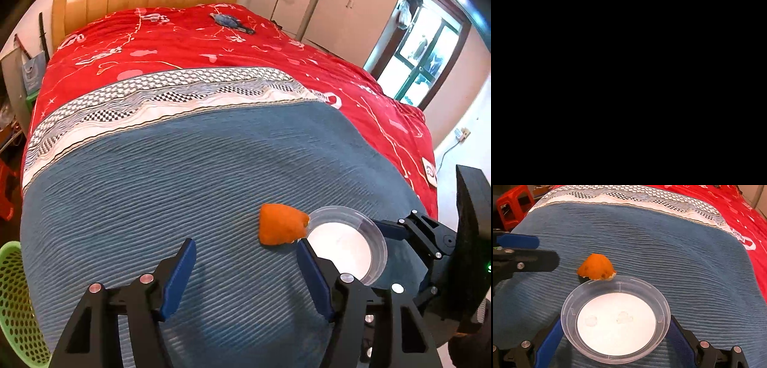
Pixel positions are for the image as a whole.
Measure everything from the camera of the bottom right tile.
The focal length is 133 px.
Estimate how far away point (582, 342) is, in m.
0.103
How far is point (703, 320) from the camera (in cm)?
12.0
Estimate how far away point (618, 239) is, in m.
0.206
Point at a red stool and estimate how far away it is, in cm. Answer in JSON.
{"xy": [515, 204], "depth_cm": 81.5}
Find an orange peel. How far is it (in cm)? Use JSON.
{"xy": [596, 267], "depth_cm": 14.2}
